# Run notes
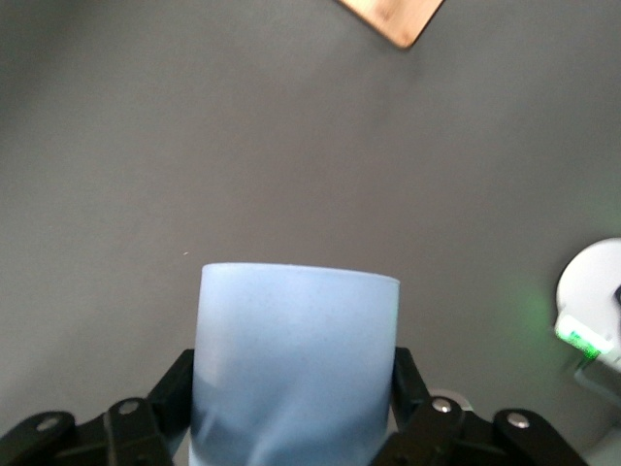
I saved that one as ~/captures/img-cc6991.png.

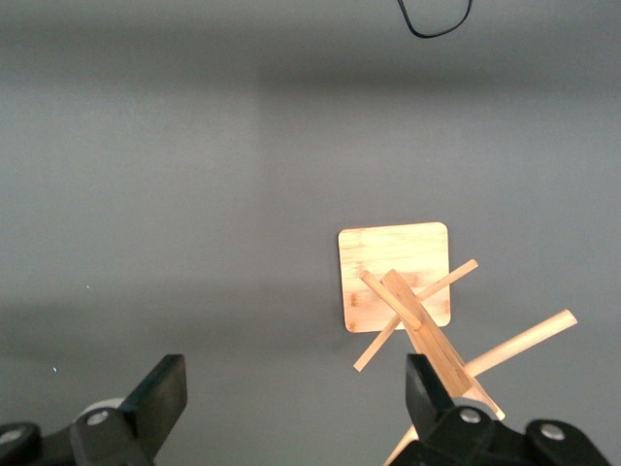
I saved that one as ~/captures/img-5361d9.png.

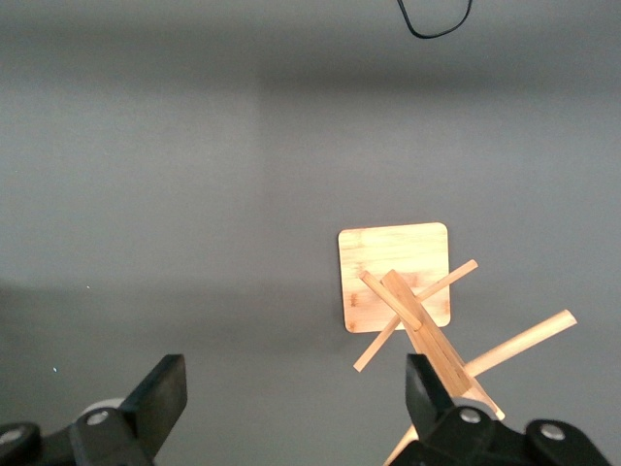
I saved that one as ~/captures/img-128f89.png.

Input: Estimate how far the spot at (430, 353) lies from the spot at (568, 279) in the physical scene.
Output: 39.7 centimetres
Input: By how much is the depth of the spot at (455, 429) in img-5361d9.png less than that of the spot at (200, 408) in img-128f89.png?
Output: 51.8 centimetres
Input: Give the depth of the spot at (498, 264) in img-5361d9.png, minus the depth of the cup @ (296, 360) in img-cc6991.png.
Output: 45.8 centimetres
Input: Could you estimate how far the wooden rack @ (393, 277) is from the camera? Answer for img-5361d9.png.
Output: 53.3 centimetres
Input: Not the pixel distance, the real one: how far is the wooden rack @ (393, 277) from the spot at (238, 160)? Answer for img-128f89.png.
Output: 28.6 centimetres
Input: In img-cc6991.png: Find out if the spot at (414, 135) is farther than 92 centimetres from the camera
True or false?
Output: false
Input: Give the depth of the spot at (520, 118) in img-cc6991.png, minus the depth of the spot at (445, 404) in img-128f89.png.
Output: 38.8 centimetres
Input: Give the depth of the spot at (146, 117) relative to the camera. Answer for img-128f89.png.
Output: 56.1 centimetres
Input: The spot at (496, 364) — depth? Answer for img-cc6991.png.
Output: 58.0 centimetres
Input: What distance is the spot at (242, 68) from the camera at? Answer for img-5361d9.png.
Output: 54.6 centimetres
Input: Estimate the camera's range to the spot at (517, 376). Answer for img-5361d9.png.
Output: 58.9 centimetres
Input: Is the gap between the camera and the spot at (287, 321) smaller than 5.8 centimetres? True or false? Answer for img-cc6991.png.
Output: false
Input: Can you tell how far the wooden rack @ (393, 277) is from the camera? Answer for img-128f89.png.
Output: 53.7 centimetres
